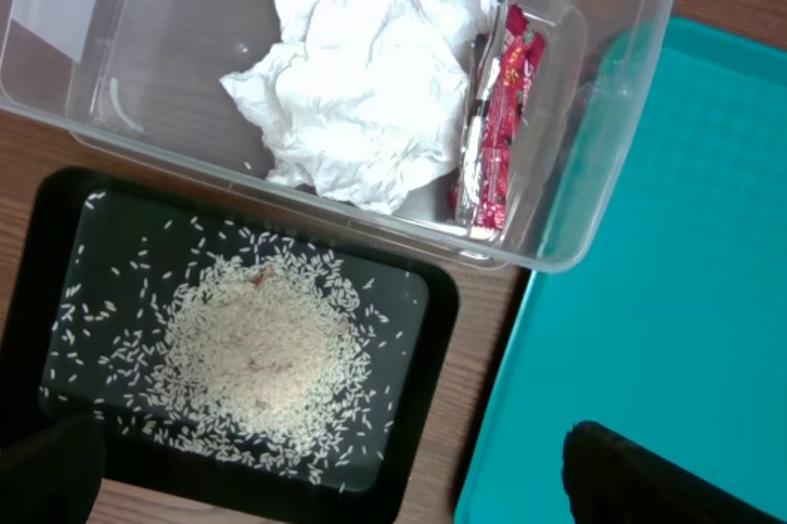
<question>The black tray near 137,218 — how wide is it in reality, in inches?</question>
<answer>7.7 in</answer>
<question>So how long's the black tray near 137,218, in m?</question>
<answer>0.282 m</answer>
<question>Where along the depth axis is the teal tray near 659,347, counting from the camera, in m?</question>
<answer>0.349 m</answer>
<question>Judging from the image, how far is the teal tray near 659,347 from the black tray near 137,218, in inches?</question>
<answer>15.1 in</answer>
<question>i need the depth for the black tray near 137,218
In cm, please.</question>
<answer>33.1 cm</answer>
